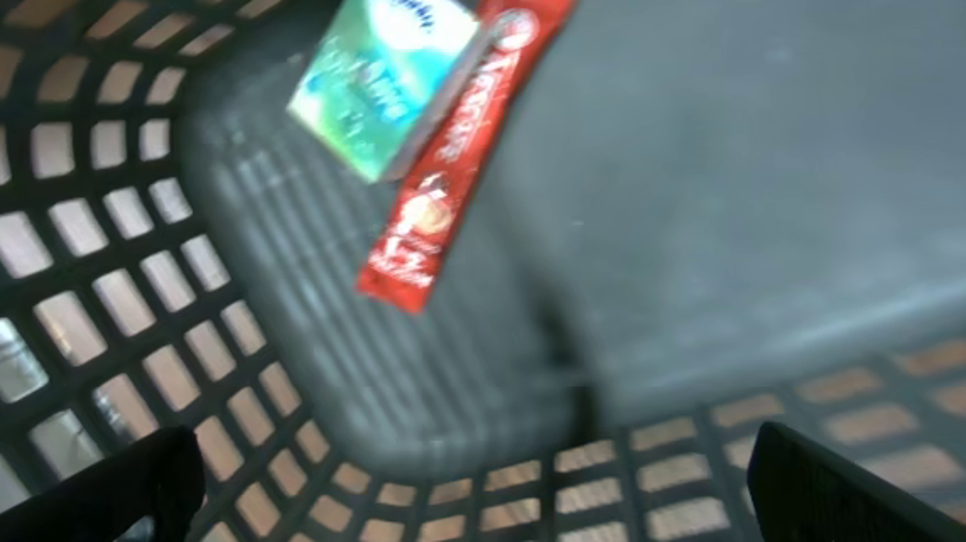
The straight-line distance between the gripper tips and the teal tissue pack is 0.16 m.
